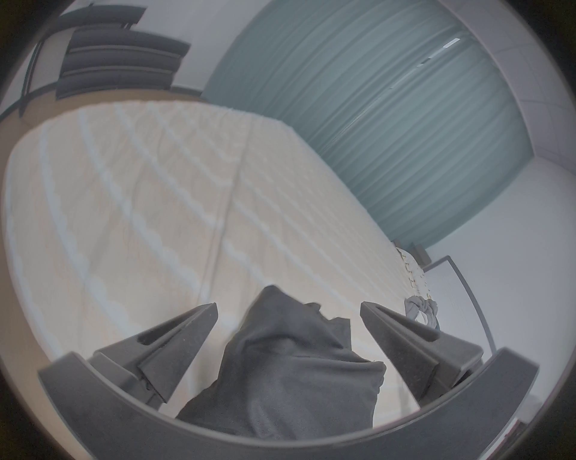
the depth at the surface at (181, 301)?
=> 12 centimetres
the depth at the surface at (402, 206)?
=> 141 centimetres
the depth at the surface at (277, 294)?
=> 19 centimetres
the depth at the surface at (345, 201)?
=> 82 centimetres
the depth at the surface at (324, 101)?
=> 116 centimetres
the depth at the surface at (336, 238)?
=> 45 centimetres
